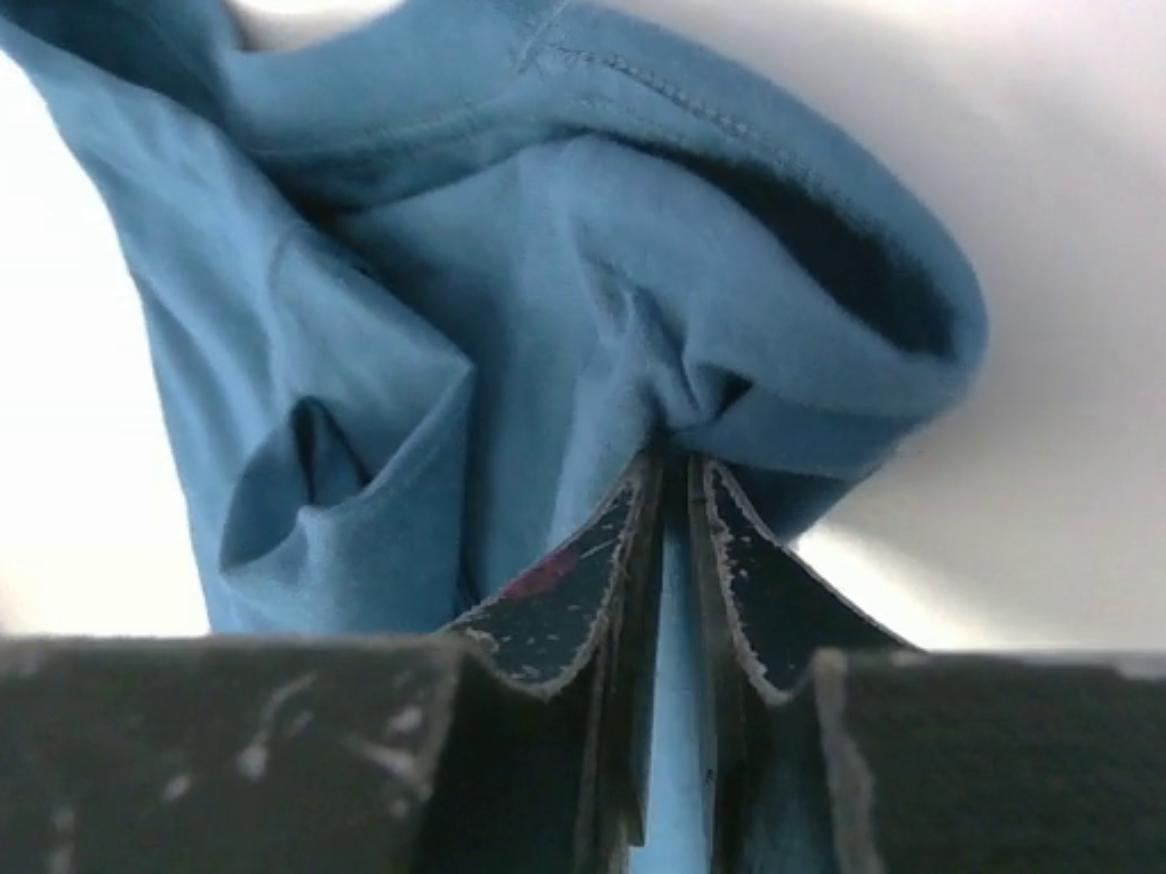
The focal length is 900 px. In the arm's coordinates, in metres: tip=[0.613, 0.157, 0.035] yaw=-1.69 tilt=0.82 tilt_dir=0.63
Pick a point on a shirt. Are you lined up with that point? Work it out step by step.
Shirt: pixel (427, 251)
Going straight down, the gripper lands at: (685, 464)
Error right in the image: about -0.068 m
Error up in the image: about 0.027 m
Image right, in the arm's axes = (cos(yaw), sin(yaw)) = (cos(-1.69), sin(-1.69)) = (-0.119, -0.993)
Image up, in the arm's axes = (-sin(yaw), cos(yaw)) = (0.993, -0.119)
Move = error right * image right + error up * image up = -0.068 * (-0.119, -0.993) + 0.027 * (0.993, -0.119) = (0.035, 0.064) m
New position = tip + move = (0.613, 0.157) + (0.035, 0.064) = (0.648, 0.221) m
Length of the move = sqrt(0.035^2 + 0.064^2) = 0.073 m
Lined up (within 0.02 m)? 0.073 >= 0.02, so no
